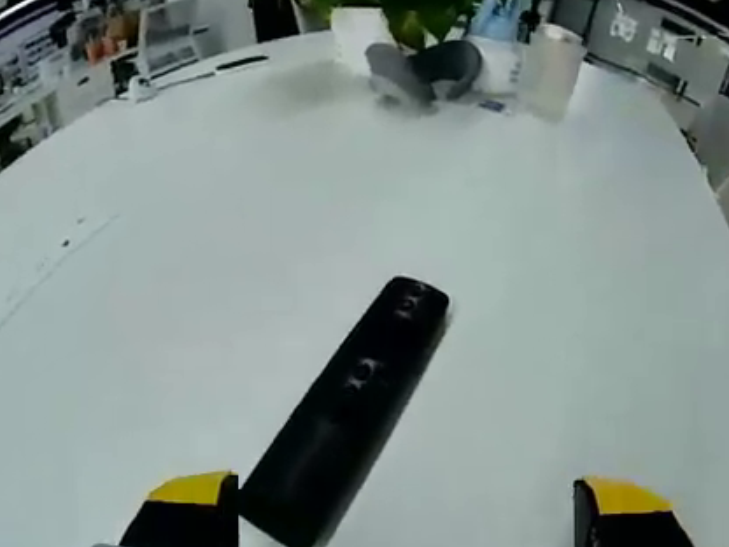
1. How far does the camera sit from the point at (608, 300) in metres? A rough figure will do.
0.22 m.
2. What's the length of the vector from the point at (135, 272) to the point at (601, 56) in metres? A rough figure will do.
6.50 m.
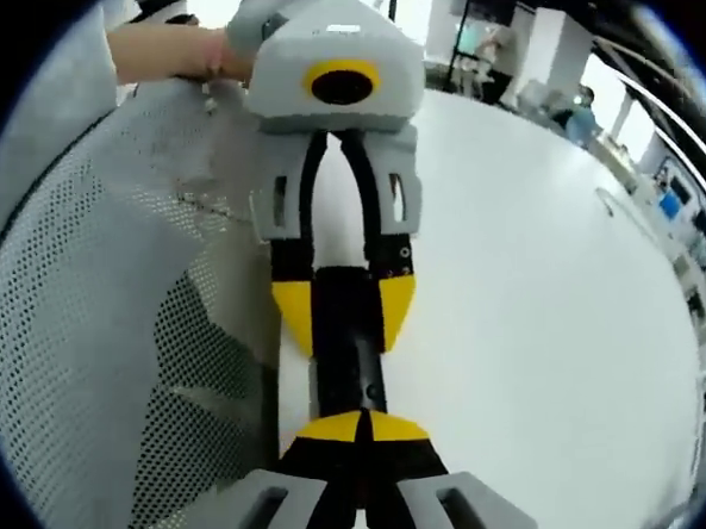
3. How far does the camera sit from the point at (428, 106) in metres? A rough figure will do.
0.46 m.
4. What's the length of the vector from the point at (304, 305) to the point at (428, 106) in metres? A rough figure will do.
0.53 m.
